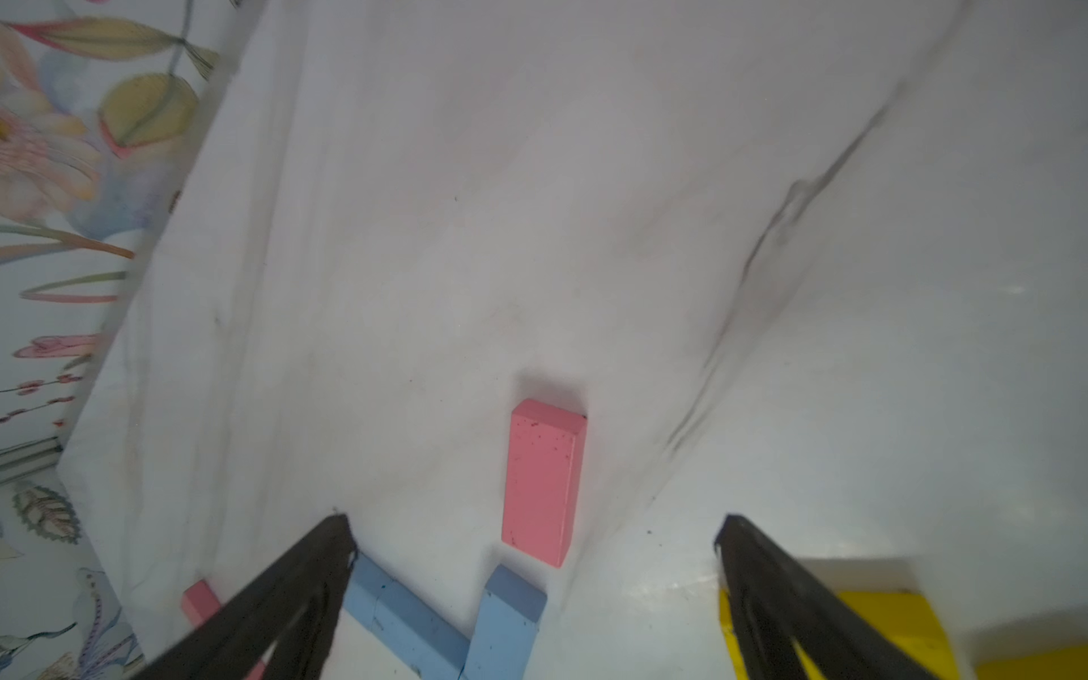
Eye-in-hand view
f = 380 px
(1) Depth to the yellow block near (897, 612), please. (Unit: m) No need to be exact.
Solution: Approximately 0.12 meters.
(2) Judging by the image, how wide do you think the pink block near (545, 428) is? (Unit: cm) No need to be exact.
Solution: Approximately 3 centimeters.
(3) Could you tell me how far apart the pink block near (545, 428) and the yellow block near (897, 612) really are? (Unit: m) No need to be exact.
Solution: Approximately 0.12 meters.
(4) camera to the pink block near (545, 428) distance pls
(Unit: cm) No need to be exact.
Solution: Approximately 15 centimeters.
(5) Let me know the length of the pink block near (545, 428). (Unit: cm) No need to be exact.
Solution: Approximately 6 centimeters.
